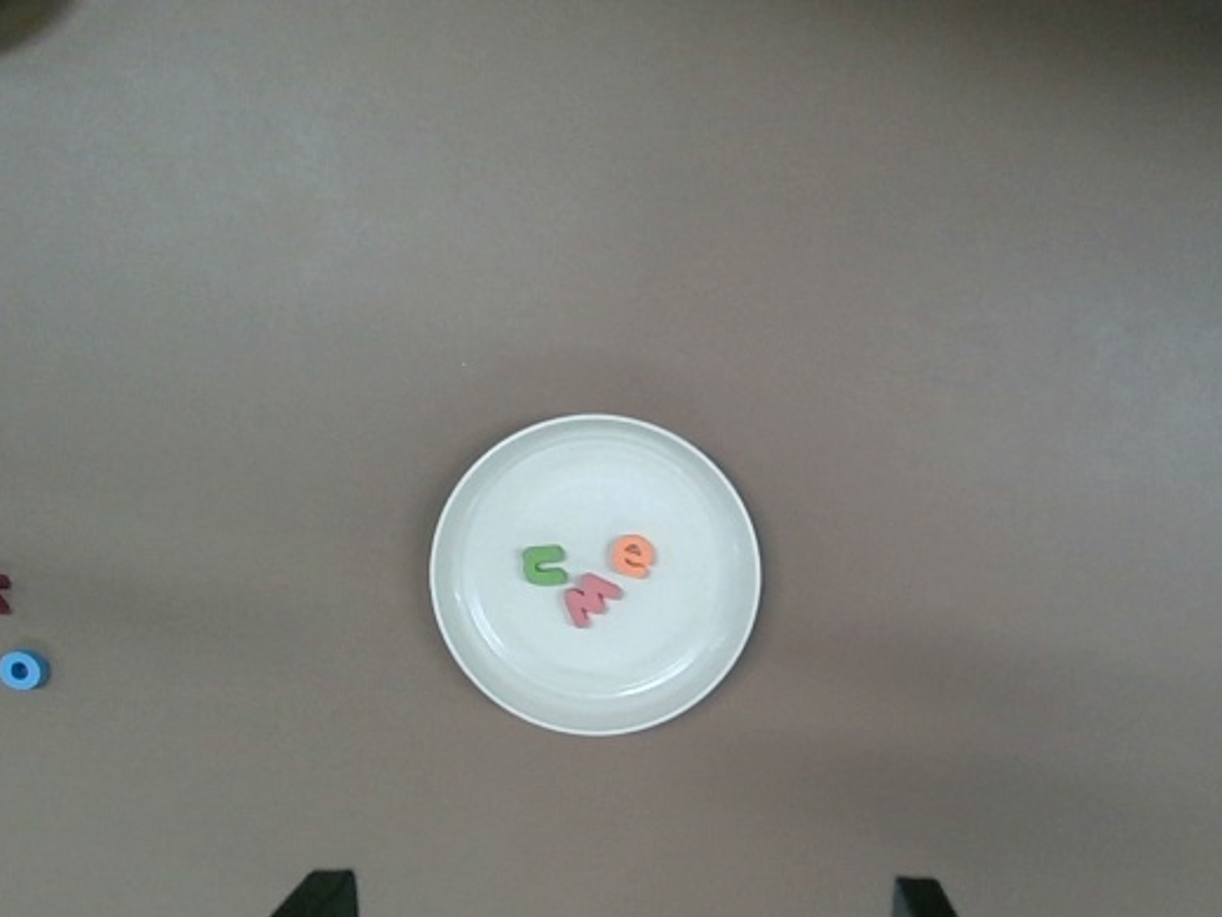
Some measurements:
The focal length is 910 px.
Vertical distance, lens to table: 0.56 m
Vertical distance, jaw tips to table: 0.41 m
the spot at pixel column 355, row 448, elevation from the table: 0.00 m
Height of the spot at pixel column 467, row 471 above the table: 0.03 m
